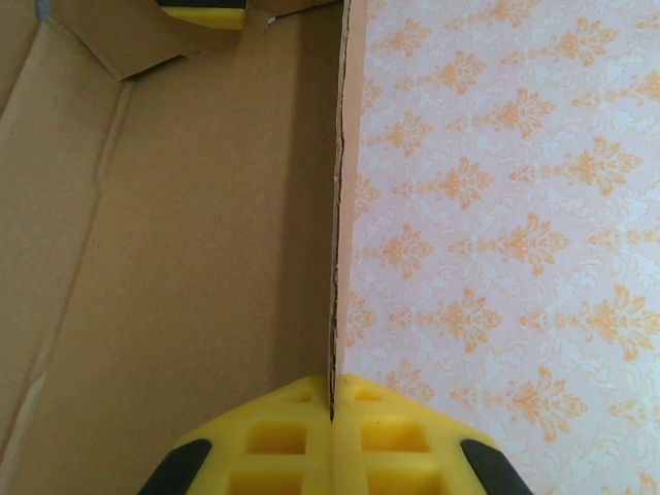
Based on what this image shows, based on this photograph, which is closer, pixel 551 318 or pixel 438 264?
pixel 551 318

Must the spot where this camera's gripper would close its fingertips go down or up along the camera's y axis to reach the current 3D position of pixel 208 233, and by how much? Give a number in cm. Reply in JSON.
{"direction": "up", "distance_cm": 4.0}

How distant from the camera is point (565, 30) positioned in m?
0.426

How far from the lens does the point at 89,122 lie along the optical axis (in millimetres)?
201

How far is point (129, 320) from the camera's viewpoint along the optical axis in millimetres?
166

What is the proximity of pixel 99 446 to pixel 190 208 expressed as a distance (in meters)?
0.099

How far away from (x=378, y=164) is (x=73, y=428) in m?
0.394

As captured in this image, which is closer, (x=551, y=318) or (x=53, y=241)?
(x=53, y=241)

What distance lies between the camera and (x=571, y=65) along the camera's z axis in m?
0.412

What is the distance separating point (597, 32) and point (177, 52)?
425 millimetres

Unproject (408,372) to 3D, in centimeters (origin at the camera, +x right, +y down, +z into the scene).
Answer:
(7.3, 12.7, 39.6)

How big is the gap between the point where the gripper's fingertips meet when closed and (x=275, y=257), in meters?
0.072

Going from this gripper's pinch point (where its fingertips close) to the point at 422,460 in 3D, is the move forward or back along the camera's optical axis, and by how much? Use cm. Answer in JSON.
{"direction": "back", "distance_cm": 3.3}

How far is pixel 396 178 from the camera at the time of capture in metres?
0.464

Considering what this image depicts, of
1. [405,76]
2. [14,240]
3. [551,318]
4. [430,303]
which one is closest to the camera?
[14,240]

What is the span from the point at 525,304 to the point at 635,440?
0.415ft

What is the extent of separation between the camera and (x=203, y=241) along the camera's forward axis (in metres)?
0.166

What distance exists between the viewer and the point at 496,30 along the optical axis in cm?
46.2

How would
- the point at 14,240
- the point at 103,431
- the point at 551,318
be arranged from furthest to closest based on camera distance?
1. the point at 551,318
2. the point at 14,240
3. the point at 103,431

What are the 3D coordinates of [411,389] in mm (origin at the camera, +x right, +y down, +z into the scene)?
(76, 141, 391)

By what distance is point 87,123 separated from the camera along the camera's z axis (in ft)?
0.658

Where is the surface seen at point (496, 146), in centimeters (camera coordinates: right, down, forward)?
(17.1, -10.2, 42.3)

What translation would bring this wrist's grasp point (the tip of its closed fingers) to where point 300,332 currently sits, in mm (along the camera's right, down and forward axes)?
(-12, -5, 44)

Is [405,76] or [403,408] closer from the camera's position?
[403,408]

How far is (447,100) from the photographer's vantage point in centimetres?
46.4

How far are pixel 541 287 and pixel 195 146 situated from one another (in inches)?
12.73

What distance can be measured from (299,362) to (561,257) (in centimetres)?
32.1
